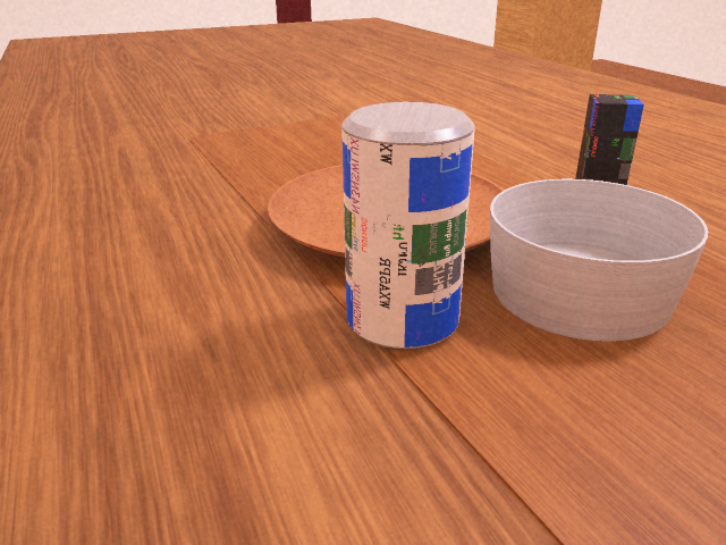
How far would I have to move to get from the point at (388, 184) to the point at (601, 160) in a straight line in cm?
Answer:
26.4
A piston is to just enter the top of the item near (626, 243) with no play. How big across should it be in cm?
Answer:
11.9
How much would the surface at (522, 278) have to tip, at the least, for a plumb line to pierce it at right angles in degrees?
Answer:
83
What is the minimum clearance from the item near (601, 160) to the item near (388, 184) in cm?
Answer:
18.8
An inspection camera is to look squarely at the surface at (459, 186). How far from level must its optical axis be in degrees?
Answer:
0
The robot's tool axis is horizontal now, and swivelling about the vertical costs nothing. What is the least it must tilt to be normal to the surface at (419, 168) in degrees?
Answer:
0
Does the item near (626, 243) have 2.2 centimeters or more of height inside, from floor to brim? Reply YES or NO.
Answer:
YES
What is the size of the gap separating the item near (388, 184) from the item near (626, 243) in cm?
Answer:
2.6
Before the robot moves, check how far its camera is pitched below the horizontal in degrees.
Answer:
29
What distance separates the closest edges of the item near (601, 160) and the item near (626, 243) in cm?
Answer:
7.2
